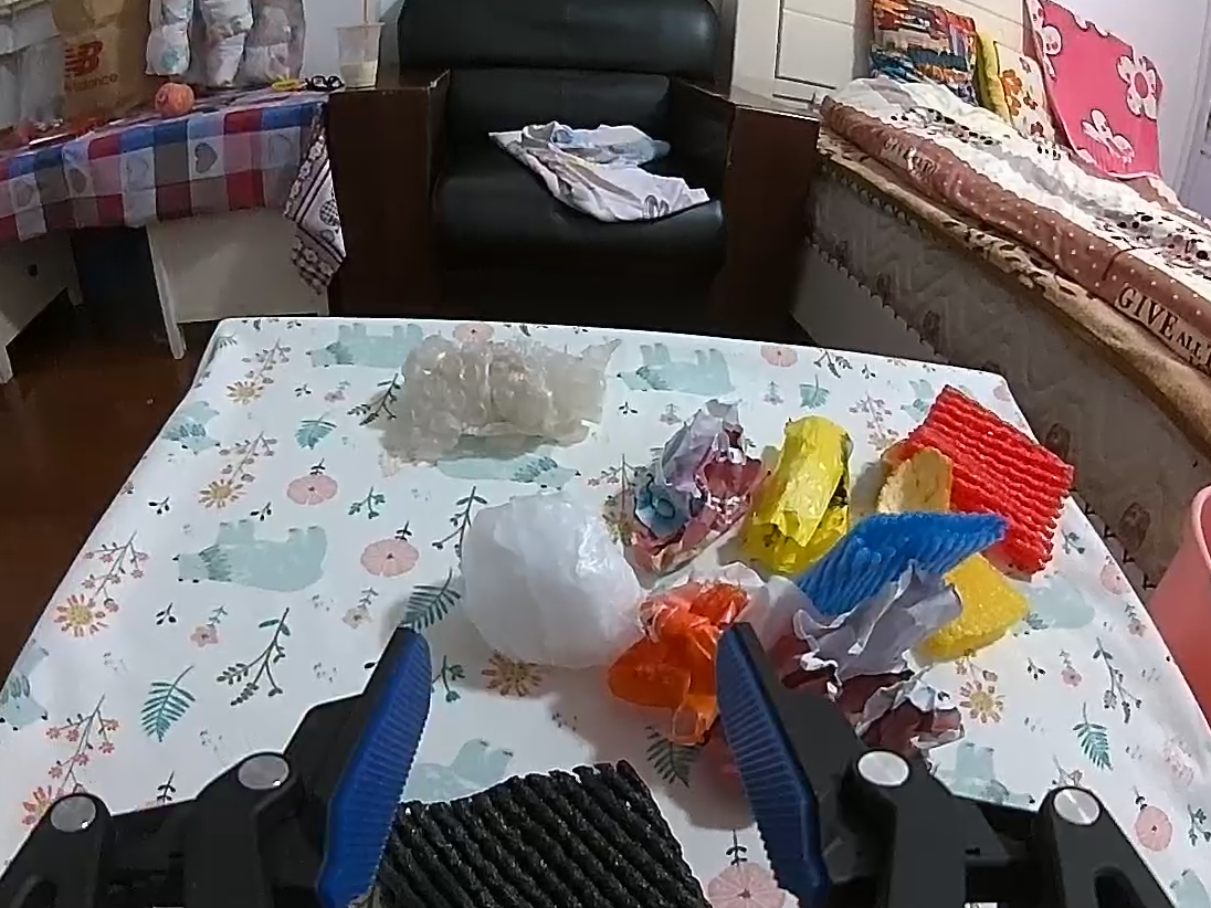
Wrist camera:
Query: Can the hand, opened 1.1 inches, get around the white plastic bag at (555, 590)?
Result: no
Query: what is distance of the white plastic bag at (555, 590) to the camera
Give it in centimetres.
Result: Close to 20.7 centimetres.
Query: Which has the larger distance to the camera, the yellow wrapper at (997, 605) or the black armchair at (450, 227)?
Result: That would be the black armchair.
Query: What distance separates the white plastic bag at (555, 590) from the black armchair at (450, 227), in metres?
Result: About 1.065 metres, straight-line.
